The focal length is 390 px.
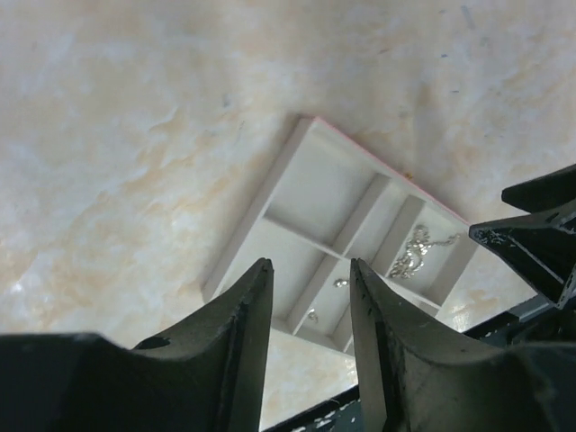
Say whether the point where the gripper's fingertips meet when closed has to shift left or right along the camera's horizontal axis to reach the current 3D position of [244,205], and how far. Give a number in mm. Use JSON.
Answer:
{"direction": "left", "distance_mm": 43}

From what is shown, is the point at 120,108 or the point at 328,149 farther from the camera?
the point at 328,149

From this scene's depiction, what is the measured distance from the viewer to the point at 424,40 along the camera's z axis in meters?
0.322

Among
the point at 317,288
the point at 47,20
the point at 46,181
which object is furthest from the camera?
the point at 317,288

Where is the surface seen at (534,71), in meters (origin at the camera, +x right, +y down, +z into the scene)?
(0.244, -0.143, 0.368)

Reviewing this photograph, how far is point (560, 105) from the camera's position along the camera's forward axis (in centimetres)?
39.2

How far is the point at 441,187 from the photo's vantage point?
0.373 meters

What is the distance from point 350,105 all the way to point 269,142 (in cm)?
7.5

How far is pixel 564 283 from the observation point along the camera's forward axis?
0.232 metres

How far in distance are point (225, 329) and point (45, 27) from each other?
0.822ft

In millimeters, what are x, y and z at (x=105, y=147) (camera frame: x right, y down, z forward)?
(-123, -47, 271)

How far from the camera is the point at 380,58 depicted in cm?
31.4

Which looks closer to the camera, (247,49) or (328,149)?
(247,49)

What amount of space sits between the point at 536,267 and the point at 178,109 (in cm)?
26.8

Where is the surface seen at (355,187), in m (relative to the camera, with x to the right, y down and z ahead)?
(0.061, -0.025, 0.343)

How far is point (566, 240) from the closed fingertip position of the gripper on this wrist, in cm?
17.4

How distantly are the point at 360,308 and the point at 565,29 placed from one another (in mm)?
417

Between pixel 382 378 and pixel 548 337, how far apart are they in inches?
20.41

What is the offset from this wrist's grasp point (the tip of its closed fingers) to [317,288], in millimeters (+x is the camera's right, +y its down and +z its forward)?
(18, 45, 197)

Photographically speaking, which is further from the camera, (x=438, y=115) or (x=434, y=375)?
(x=438, y=115)

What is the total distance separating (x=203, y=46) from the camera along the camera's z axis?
10.69 inches

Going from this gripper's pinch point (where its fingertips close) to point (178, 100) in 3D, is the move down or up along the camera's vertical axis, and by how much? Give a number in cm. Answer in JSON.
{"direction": "up", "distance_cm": 10.0}

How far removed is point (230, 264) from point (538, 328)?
1.355 ft

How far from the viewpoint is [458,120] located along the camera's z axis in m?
0.356

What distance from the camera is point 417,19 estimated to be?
0.315 metres

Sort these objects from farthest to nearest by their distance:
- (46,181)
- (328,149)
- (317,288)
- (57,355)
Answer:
(317,288)
(328,149)
(46,181)
(57,355)

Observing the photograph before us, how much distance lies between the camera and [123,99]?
0.872 ft
